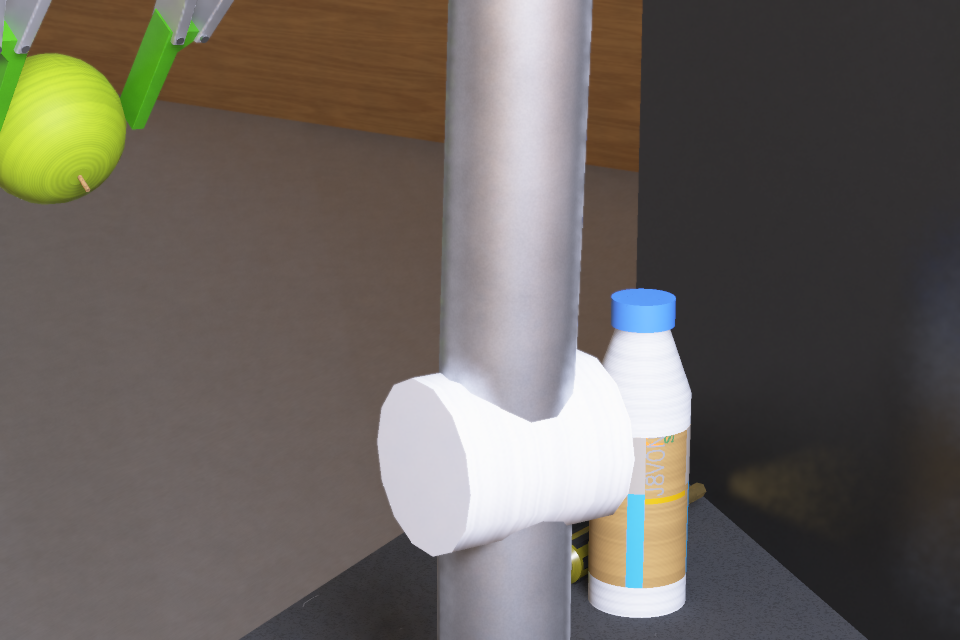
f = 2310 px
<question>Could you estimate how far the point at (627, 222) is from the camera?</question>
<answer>5144 mm</answer>
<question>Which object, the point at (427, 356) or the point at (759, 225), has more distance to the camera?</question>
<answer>the point at (427, 356)</answer>
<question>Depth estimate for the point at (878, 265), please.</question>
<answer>1032 mm</answer>
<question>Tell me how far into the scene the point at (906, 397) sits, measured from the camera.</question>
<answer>1016 mm</answer>
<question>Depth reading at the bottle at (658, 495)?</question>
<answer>1080 mm</answer>
